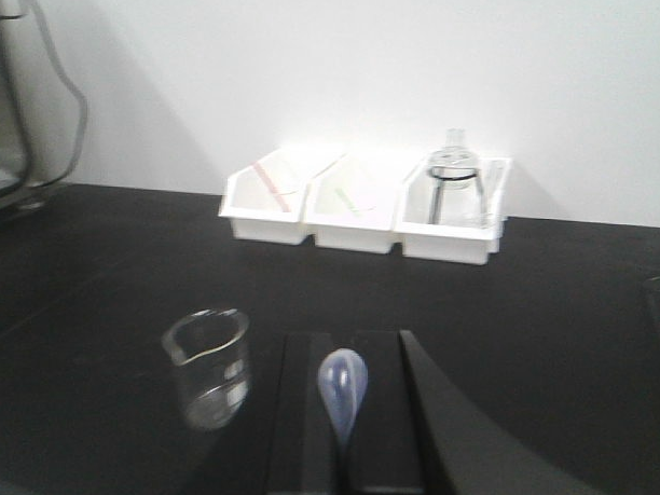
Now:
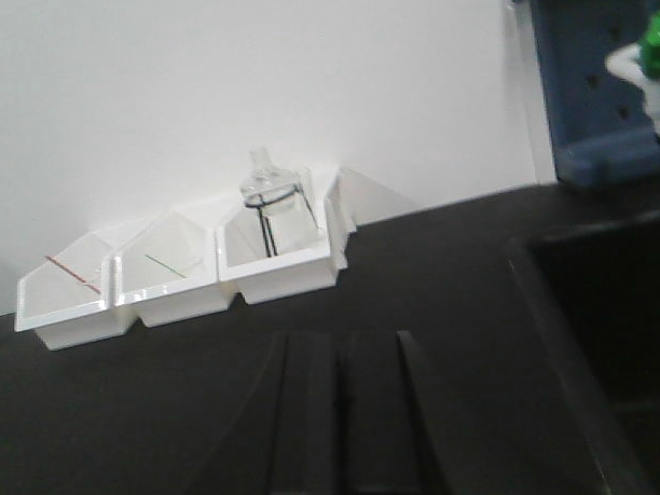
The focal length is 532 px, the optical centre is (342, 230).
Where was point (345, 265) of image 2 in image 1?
[496, 250]
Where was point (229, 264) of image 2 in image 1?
[403, 219]
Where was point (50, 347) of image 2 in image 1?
[235, 235]
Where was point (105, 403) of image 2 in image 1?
[290, 296]
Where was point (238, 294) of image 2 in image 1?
[398, 244]
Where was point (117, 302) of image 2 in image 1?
[304, 219]
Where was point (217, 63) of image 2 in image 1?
[438, 42]
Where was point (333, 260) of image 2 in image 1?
[490, 244]
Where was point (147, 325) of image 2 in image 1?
[316, 244]
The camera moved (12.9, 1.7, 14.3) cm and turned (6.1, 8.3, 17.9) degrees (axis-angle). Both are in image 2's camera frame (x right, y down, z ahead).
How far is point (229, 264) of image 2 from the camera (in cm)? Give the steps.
Match in image 1: (403, 219)
Lens distortion: small
Without the rotation = (403, 219) rotated by (-6.1, -8.3, -17.9) degrees = (329, 269)
Shift in x = 329 - 229 = 100 px
Pixels from centre = 329 - 342 = -13 px
Depth = (focal length * move right - pixels from centre * move ahead) / shift = (532 * 12.9 - (-13) * 14.3) / 100 = (6862.8 - (-185.9)) / 100 = 7048.7 / 100 = 70.5 cm
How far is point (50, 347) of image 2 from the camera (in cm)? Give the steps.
Match in image 1: (235, 235)
Lens distortion: small
Without the rotation = (235, 235) rotated by (-6.1, -8.3, -17.9) degrees = (168, 339)
Shift in x = 168 - 50 = 118 px
Pixels from centre = 168 - 342 = -174 px
Depth = (focal length * move right - pixels from centre * move ahead) / shift = (532 * 12.9 - (-174) * 14.3) / 118 = (6862.8 - (-2488.2)) / 118 = 9351 / 118 = 79.2 cm
